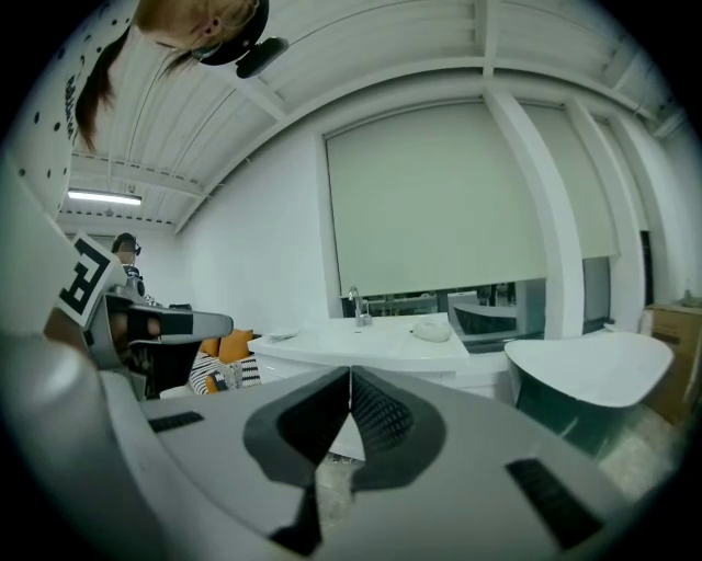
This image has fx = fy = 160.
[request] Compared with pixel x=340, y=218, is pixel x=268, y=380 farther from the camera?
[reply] no
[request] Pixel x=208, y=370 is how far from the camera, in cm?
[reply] roughly 110.7 cm
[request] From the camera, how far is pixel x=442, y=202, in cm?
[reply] roughly 100.0 cm
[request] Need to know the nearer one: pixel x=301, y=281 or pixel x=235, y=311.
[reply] pixel x=301, y=281
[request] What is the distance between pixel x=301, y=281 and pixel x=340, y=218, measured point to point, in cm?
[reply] roughly 59.8 cm
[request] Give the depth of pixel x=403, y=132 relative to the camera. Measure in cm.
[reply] roughly 106.9 cm
